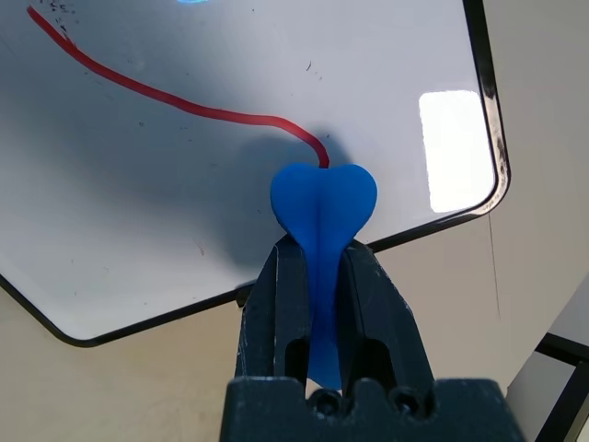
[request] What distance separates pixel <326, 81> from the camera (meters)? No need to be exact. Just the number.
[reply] 0.12
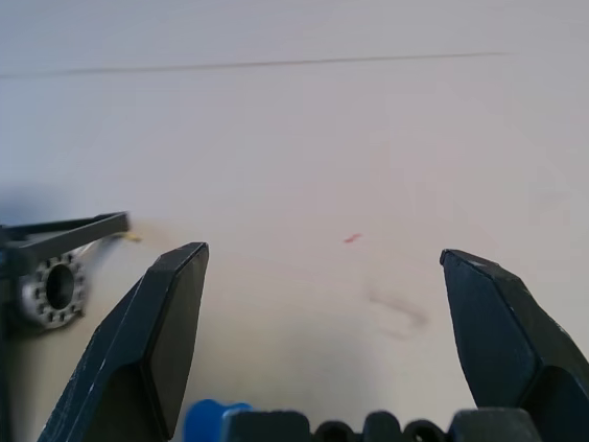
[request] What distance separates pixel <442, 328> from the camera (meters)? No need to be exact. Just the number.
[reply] 0.17
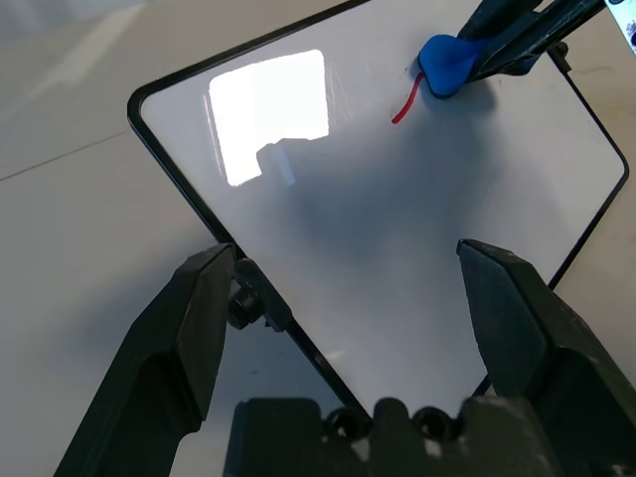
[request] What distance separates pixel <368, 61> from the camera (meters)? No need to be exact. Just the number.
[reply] 0.24
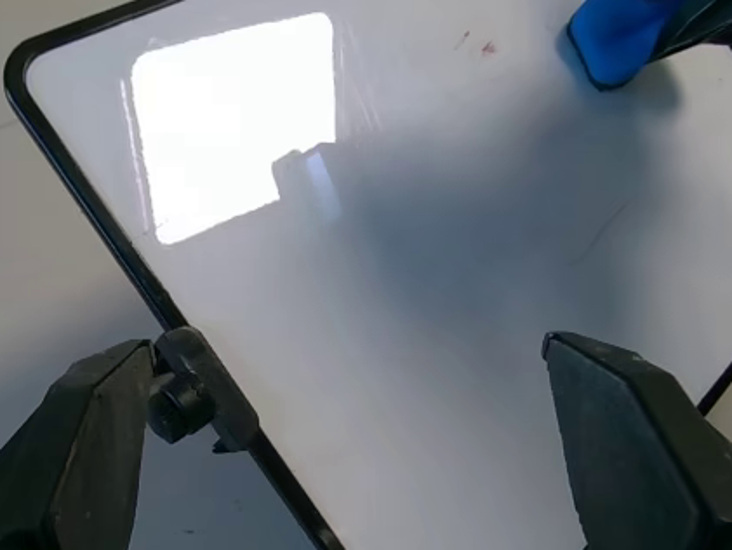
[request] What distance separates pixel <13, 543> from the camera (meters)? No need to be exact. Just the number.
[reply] 0.07
